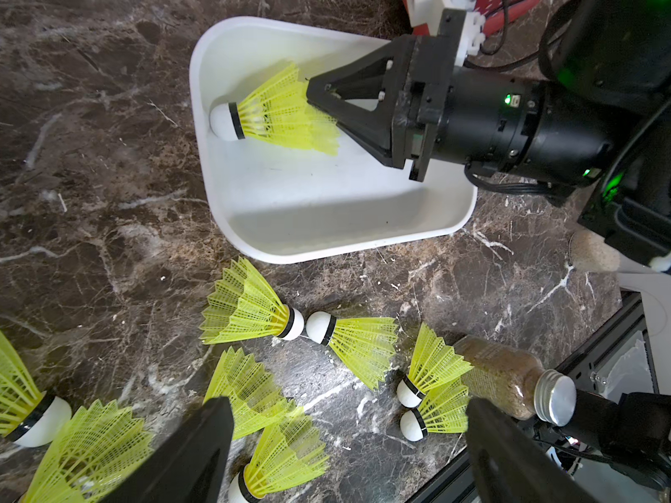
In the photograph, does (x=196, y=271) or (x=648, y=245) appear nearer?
(x=648, y=245)

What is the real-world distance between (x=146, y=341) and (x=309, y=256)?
142 mm

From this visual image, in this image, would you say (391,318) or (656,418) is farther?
(656,418)

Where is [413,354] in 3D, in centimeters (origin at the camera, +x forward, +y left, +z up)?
(30.8, -8.7, -10.7)

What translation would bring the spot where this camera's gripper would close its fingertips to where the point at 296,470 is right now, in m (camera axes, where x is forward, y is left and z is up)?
(0.117, 0.033, -0.104)

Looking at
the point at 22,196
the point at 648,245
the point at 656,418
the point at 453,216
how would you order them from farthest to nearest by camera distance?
the point at 656,418
the point at 453,216
the point at 22,196
the point at 648,245

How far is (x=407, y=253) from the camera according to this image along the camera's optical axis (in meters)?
0.321

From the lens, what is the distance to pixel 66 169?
20.9 cm

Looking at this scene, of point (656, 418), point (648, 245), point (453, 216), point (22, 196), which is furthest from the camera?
point (656, 418)

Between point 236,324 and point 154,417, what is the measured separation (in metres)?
0.105

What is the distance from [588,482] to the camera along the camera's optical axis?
17.31 inches

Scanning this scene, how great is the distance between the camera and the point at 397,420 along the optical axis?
310mm

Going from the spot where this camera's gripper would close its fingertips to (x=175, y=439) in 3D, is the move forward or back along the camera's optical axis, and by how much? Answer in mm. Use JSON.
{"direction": "back", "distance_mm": 20}

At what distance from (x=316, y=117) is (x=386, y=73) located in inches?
2.60

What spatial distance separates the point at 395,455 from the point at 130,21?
1.475ft

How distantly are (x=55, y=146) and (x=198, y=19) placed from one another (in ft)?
0.482

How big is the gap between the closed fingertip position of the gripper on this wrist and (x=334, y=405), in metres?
0.209

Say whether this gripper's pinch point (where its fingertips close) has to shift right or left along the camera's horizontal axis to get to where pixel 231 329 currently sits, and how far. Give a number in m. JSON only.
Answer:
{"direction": "left", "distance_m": 0.076}

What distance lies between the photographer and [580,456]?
419 millimetres

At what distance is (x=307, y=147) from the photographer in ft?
0.783

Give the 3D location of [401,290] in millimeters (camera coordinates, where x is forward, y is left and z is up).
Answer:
(317, -76, -42)

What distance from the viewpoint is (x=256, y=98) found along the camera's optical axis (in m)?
0.220

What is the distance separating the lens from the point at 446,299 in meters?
0.342

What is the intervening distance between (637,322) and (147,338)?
793mm

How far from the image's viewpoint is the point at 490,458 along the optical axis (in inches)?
3.10

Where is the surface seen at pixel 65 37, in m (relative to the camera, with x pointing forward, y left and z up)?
(0.212, 0.195, 0.146)

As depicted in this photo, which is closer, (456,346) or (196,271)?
(196,271)
